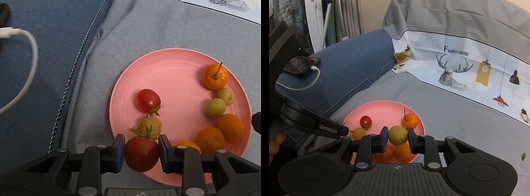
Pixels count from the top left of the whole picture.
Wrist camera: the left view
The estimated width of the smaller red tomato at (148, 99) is 3 cm.
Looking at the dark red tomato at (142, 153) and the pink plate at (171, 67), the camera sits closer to the dark red tomato.
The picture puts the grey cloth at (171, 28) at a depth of 33 cm.
